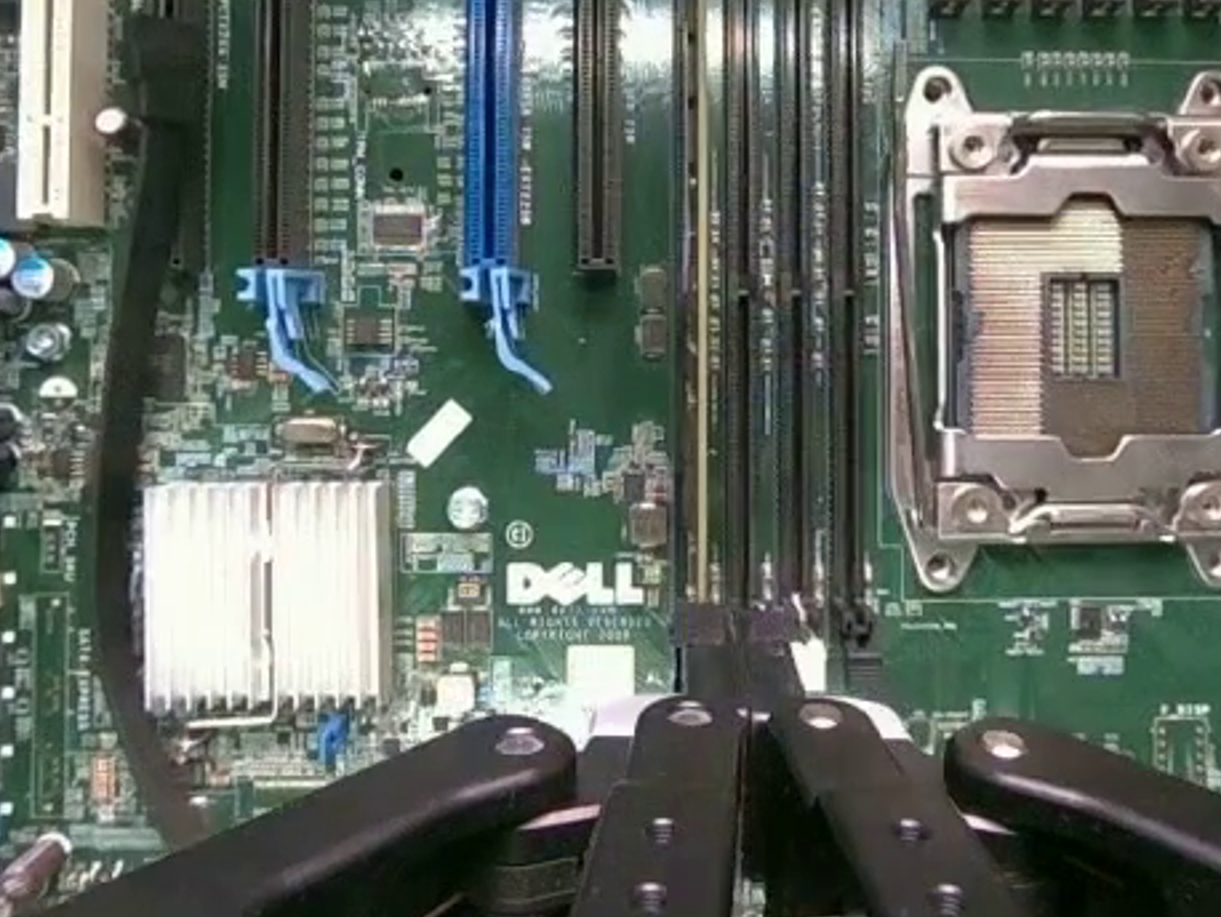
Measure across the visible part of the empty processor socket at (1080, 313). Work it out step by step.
True size ≈ 8.3 cm
Endpoints: (1076, 115), (1086, 541)
Apparent size = √((1086 − 1076)² + (541 − 115)²) = 426 px
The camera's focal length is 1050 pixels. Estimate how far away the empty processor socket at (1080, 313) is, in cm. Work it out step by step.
Distance from the camera = focal length × true size / apparent size = 1050 × 8.3 / 426 = 20.5 cm
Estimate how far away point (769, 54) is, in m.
0.207
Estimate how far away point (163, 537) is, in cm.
19.4
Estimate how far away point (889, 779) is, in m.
0.096
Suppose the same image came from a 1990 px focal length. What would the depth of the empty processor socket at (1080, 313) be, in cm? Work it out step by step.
Distance from the camera = focal length × true size / apparent size = 1990 × 8.3 / 426 = 38.8 cm
